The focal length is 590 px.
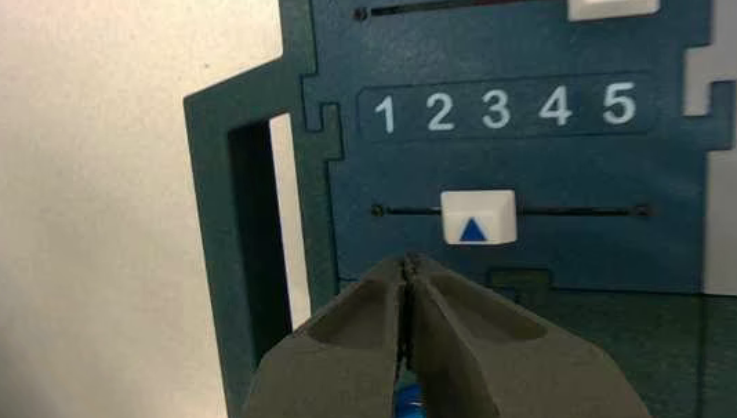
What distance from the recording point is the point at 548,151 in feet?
0.492

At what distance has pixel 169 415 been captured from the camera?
0.335m

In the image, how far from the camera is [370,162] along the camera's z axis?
6.53 inches

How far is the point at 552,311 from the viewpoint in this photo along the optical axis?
0.161 metres

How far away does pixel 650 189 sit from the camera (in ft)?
0.476

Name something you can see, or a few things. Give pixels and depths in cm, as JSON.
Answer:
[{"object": "bottom slider", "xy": [478, 218], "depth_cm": 15.6}]

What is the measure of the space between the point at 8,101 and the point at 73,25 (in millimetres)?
64

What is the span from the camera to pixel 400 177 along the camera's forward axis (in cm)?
16.4

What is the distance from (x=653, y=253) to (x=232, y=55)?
0.195 m

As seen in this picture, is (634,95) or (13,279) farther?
(13,279)

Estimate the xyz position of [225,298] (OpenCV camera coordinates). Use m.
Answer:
(-0.047, 0.029, 0.196)

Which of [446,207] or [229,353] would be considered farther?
[229,353]

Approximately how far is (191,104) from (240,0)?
0.098m

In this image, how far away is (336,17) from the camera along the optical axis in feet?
0.518

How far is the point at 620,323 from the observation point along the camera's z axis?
0.156 m

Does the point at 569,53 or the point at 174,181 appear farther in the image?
the point at 174,181

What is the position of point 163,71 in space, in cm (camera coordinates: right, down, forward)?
(-9.9, -6.7, 27.8)

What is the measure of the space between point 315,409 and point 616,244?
106 mm
